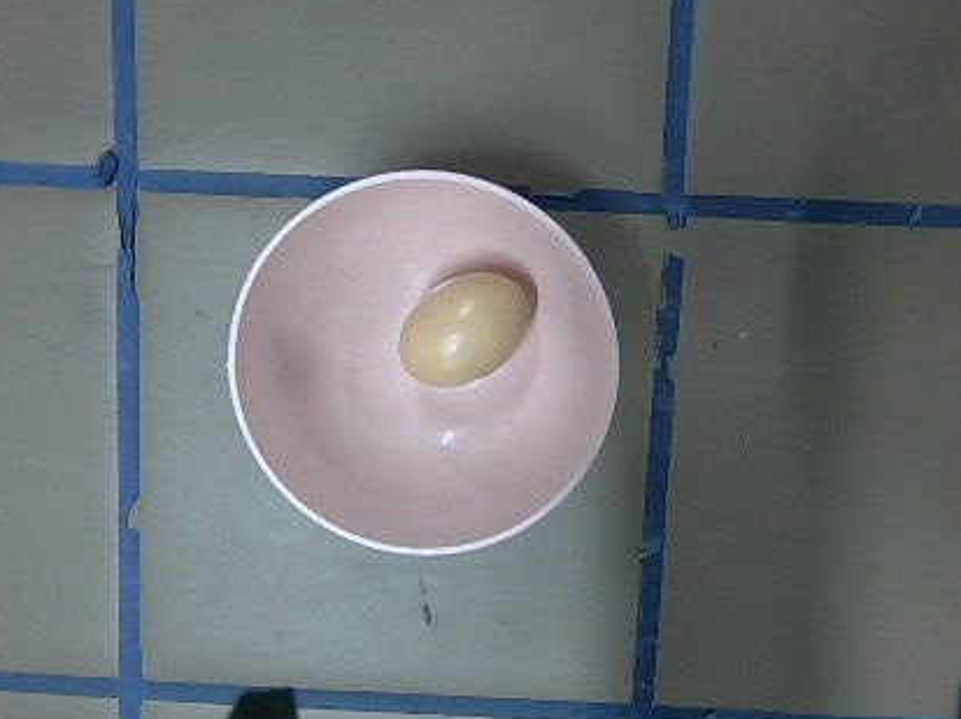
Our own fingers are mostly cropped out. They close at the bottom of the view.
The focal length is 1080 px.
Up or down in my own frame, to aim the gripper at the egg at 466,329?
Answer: up
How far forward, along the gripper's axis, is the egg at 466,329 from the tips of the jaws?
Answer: about 29.1 centimetres
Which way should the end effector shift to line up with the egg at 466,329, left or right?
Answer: left
